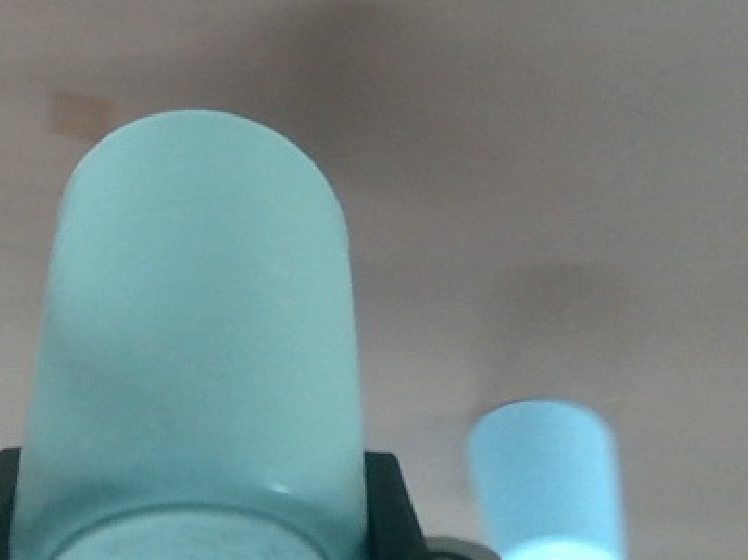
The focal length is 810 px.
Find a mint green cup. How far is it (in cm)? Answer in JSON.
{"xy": [190, 527], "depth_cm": 11.6}
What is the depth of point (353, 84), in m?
0.35
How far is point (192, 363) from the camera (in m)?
0.13
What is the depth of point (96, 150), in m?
0.18
